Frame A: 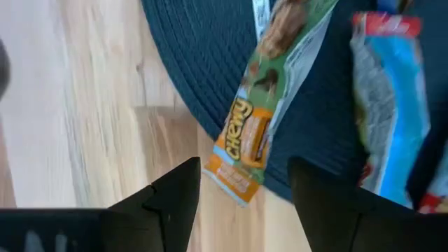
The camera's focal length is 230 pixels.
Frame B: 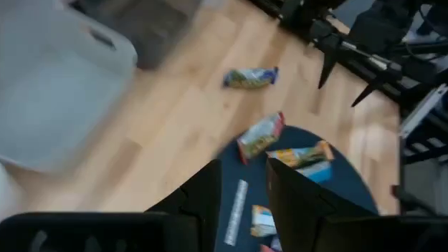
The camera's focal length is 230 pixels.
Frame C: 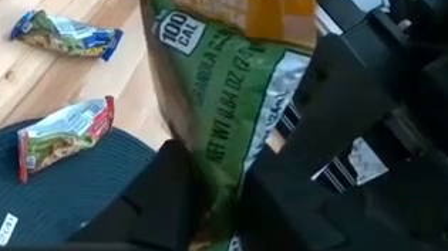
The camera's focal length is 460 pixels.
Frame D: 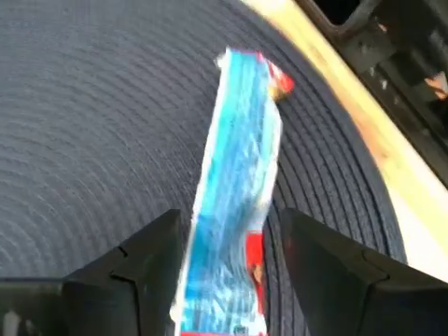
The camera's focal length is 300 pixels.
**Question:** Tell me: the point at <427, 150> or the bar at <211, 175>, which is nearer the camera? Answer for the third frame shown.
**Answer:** The bar at <211, 175>.

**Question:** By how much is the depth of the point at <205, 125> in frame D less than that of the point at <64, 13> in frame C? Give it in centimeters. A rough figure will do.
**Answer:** 34 cm.

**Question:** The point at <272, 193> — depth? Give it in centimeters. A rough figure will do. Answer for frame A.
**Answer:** Approx. 15 cm.

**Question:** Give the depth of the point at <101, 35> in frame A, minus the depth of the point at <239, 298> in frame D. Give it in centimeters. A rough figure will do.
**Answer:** 4 cm.

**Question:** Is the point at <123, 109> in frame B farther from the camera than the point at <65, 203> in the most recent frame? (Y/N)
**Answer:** Y.

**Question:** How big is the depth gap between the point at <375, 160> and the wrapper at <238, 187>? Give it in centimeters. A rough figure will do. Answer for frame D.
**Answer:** Approx. 4 cm.

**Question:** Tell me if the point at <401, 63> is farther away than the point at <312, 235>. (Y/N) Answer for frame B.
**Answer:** Y.

